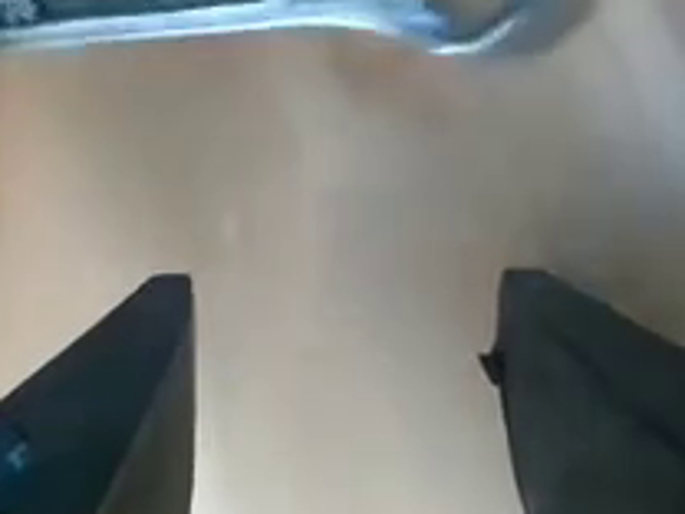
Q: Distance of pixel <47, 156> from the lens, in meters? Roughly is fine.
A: 0.15m
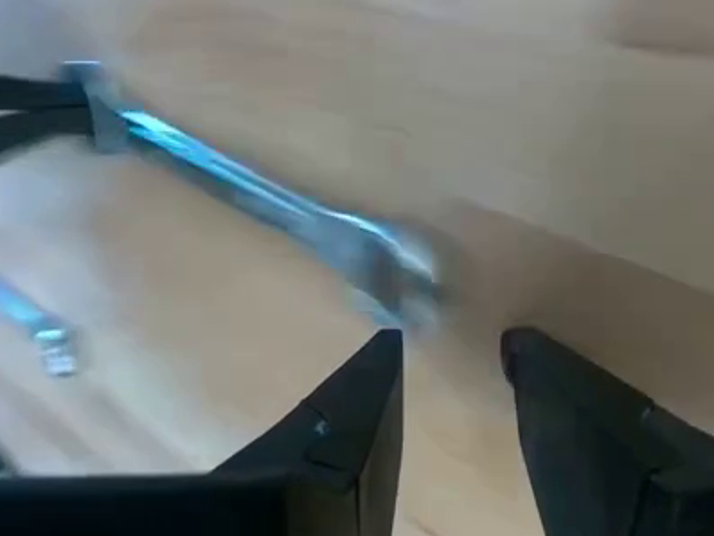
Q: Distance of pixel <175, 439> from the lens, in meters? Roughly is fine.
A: 0.19m
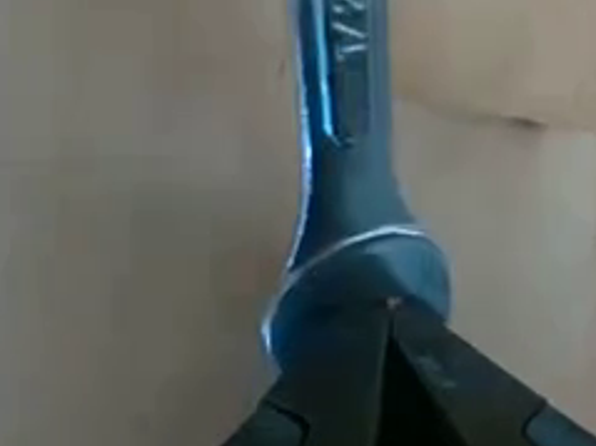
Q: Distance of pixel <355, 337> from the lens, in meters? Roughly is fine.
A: 0.09m
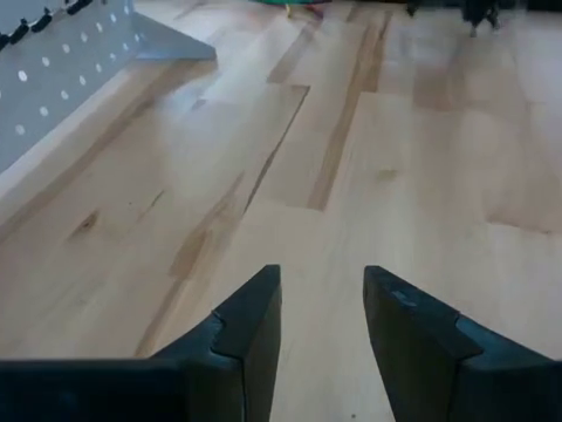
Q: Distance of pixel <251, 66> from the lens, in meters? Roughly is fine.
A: 0.37m
